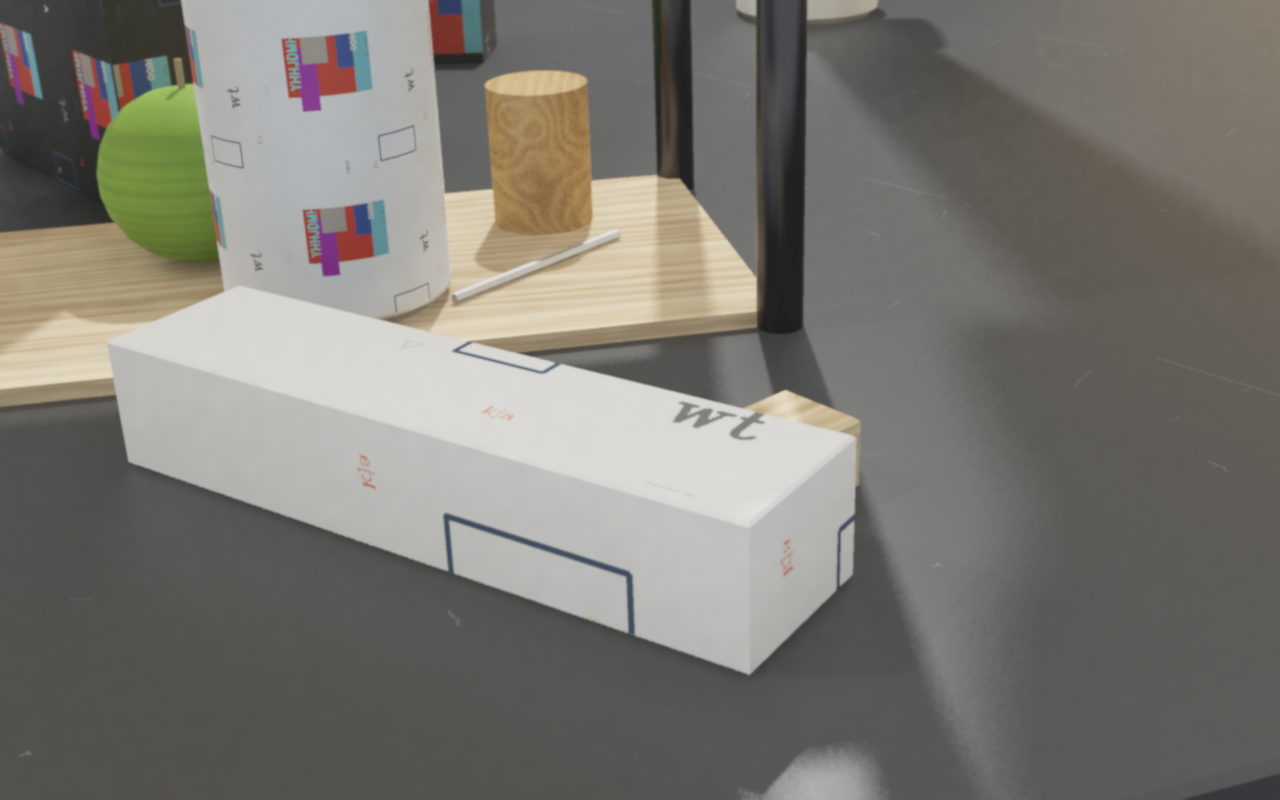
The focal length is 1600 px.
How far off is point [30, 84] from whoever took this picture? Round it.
Estimated at 0.68 m.
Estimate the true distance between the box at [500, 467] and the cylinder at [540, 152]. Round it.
It's about 0.24 m.
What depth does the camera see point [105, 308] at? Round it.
0.53 m or so.
